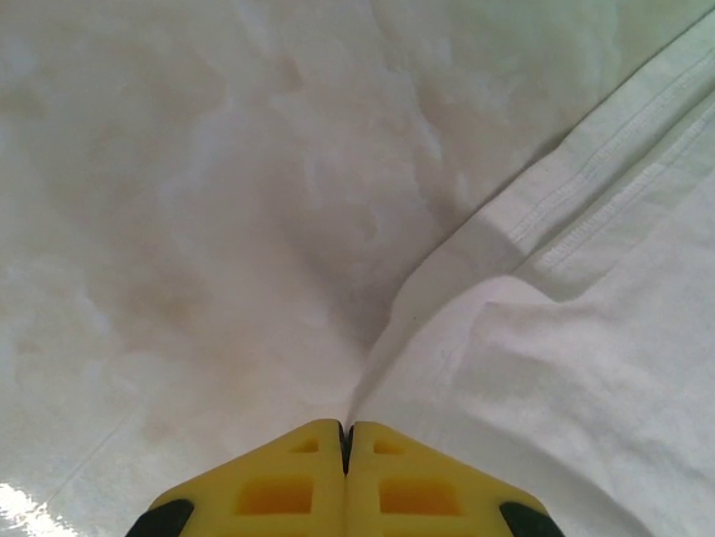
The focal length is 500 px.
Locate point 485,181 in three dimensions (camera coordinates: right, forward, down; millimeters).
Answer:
(47, 183, -32)

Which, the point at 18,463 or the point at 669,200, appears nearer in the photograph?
the point at 18,463

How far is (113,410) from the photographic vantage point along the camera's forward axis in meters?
0.14

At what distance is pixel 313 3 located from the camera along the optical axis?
0.16 meters

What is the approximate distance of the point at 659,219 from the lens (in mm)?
215

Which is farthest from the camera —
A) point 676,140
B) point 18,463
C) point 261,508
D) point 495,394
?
point 676,140

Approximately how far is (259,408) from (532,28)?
0.561ft

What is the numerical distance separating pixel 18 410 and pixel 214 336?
0.06m

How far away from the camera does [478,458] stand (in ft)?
0.61

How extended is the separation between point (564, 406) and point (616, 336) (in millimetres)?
39

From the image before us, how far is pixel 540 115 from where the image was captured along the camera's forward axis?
191 millimetres

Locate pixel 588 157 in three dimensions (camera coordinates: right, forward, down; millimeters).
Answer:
(91, 197, -44)

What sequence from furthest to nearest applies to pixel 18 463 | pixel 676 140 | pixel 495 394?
pixel 676 140 > pixel 495 394 > pixel 18 463

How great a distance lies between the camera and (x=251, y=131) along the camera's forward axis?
15.5 cm

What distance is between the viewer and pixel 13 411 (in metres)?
0.13

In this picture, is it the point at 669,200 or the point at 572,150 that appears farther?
the point at 669,200

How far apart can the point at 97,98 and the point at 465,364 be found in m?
0.15

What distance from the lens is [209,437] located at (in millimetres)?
151

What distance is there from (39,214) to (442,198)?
0.419 feet

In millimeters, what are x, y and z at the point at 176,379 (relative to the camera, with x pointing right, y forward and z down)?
(-55, 148, 34)

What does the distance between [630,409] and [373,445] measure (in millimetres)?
177

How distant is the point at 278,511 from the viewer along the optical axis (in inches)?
2.92

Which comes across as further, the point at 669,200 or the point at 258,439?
the point at 669,200
